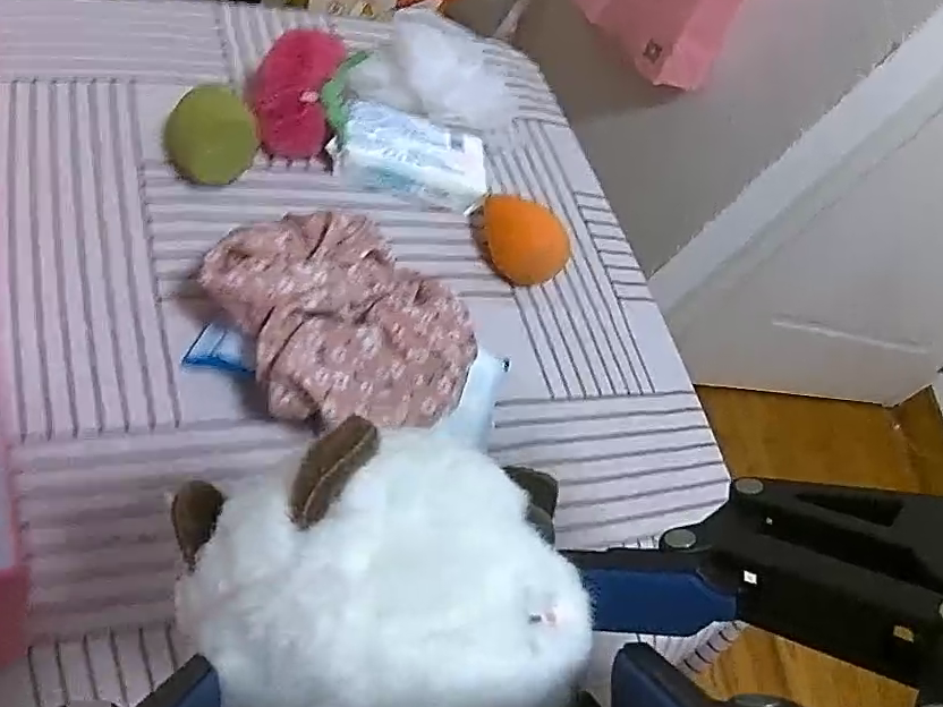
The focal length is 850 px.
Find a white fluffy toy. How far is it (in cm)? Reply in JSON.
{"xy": [382, 604], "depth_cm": 13.2}
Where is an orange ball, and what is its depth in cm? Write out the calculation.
Position in the image: (526, 240)
Endpoints: (483, 240), (568, 240)
Apparent span = 568 − 483 = 85 px
Real span ≈ 4.2 cm
Depth = focal length × real span / apparent span = 850 × 4.2 / 85 = 42.0 cm
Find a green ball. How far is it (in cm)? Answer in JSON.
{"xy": [212, 133], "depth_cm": 34.5}
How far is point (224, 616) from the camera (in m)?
0.139
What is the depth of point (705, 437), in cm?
44.4
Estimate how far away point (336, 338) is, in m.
0.294
